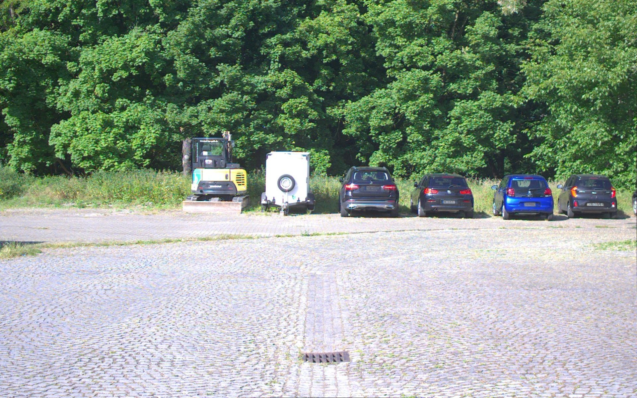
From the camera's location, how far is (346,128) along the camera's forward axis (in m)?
56.9

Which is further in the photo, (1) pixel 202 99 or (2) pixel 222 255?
(1) pixel 202 99

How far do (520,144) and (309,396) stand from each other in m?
45.8

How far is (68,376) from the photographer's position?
863 centimetres

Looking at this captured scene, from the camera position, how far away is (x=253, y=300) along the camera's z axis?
46.8 ft

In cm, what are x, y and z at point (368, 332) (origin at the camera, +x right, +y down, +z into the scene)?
(54, 141, 1170)

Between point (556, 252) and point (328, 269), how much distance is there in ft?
19.3

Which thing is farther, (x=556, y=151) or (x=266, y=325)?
(x=556, y=151)

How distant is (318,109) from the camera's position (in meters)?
49.3

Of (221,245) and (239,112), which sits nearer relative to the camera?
(221,245)

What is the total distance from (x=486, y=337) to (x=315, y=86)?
39.0 m

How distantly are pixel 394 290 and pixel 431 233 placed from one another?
1403cm

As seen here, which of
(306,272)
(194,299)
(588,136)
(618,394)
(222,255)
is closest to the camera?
(618,394)

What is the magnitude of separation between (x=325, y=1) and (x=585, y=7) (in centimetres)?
1143

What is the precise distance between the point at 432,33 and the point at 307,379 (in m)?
42.0

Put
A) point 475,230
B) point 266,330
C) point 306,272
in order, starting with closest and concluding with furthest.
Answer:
point 266,330 < point 306,272 < point 475,230

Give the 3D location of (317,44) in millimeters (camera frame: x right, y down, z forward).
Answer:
(45, -7549, 57576)

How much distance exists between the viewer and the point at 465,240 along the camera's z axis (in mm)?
26577

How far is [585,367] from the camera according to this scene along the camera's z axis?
9.25 meters

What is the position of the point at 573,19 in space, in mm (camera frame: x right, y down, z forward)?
(10679, -7279, 47306)

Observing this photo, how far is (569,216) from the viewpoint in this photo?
38610mm

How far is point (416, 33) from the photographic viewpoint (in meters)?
49.6

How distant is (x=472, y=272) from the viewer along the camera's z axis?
17590 mm
